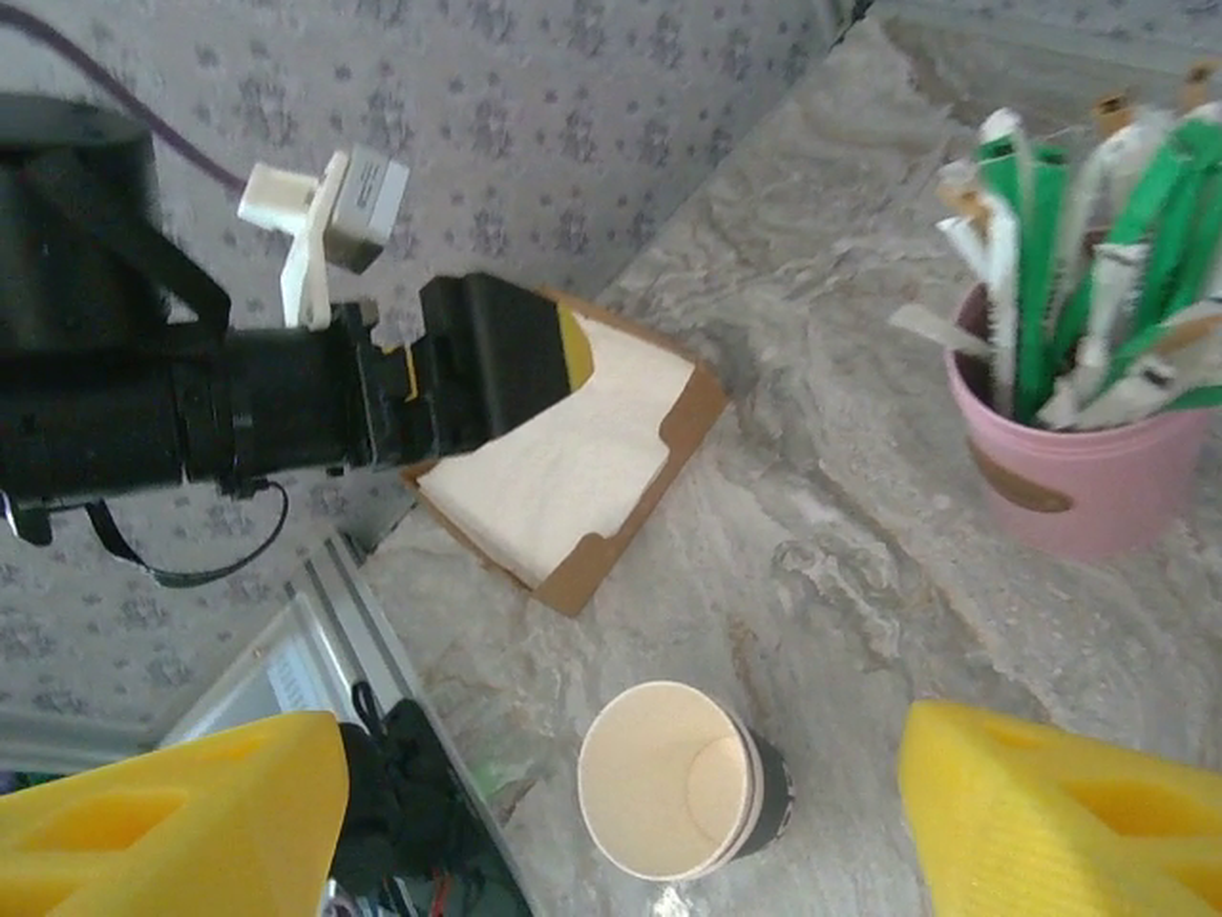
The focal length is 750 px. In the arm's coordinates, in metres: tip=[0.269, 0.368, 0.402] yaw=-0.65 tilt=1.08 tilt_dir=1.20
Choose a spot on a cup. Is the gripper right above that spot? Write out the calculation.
Cup: at (684, 793)
Going straight down, the gripper lands at: (972, 874)
Gap right in the picture: about -0.146 m
Gap up in the picture: about 0.048 m
Picture right, in the arm's axes = (cos(yaw), sin(yaw)) = (cos(-0.65), sin(-0.65)) = (0.796, -0.605)
Picture up, in the arm's axes = (-sin(yaw), cos(yaw)) = (0.605, 0.796)
Move = gap right * picture right + gap up * picture up = -0.146 * (0.796, -0.605) + 0.048 * (0.605, 0.796) = (-0.087, 0.127) m
Goal = tip + move = (0.269, 0.368) + (-0.087, 0.127) = (0.182, 0.495) m
Distance to move = sqrt((-0.087)^2 + 0.127^2) = 0.154 m
Lined up (within 0.02 m)? 0.154 >= 0.02, so no
